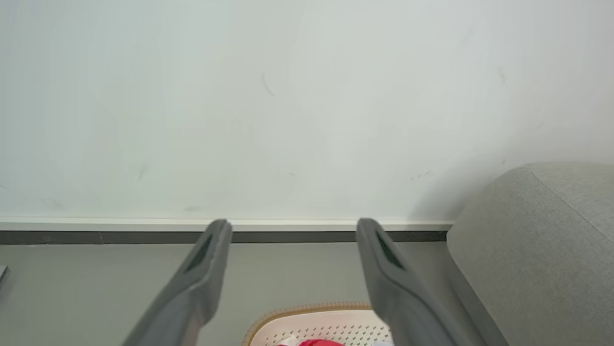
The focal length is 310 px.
1. camera-to-spot at pixel x=597, y=166 minus camera-to-spot at pixel x=232, y=60?
7.7 cm.
2. How far does the cream basket @ x=305, y=320 lie from the point of view of this shot?
45.2 cm.
3. Depth estimate for the spot at pixel x=487, y=257, please.
57.9 cm.
4. the spot at pixel x=476, y=272 further than 30 cm from cam
Yes or no?
Yes.
5. In this picture, how far from the camera is the spot at pixel x=37, y=153?
49.6 cm.
